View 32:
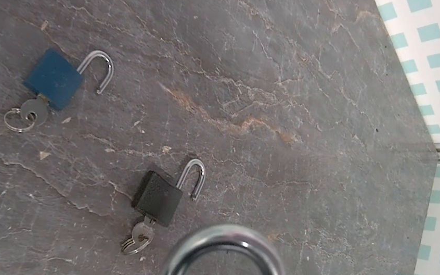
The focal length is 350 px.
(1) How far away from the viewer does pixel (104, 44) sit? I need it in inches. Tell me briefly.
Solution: 9.4 inches or so.
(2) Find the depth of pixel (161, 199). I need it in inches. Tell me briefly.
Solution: 10.0 inches from the camera.
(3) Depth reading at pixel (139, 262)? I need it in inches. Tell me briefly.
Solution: Pixel (139, 262) sits about 9.9 inches away.
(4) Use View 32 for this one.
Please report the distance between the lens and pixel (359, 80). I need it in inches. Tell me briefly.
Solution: About 19.4 inches from the camera.
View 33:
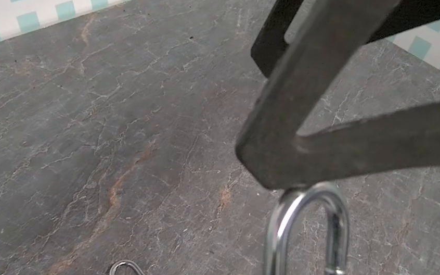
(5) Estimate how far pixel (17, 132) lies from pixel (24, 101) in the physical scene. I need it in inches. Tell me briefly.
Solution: Roughly 1.9 inches.
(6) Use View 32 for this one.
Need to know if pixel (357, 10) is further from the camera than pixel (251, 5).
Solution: yes
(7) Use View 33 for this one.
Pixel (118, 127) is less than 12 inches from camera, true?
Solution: no
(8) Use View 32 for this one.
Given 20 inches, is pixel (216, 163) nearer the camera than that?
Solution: yes
